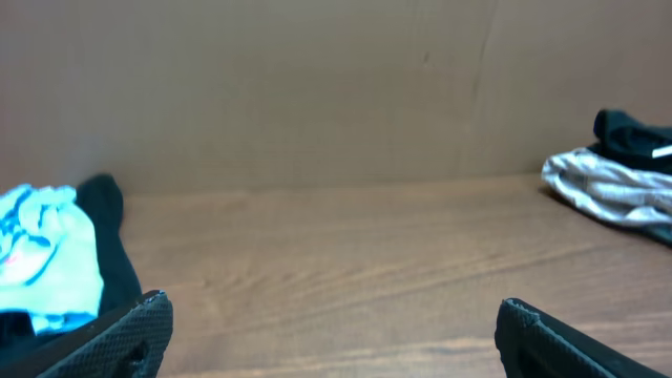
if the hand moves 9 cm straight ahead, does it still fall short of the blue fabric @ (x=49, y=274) yes
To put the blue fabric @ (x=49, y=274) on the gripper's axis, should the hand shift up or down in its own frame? down
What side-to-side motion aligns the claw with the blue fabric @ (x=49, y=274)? left by 0.293 m
